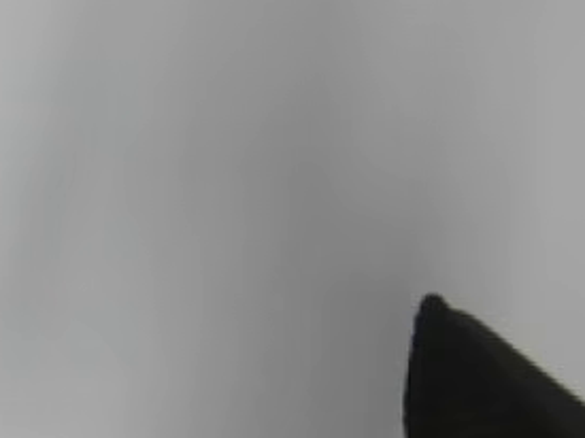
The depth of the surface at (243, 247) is 28.7 centimeters.
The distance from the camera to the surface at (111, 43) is 28.7 centimeters.
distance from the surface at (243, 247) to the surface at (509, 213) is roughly 7.6 centimeters
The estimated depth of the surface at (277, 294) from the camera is 28.7 centimeters.
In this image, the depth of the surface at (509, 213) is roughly 30.5 centimeters.
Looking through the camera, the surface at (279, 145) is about 29.4 centimeters away.
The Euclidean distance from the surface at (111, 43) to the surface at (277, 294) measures 8.4 centimeters.
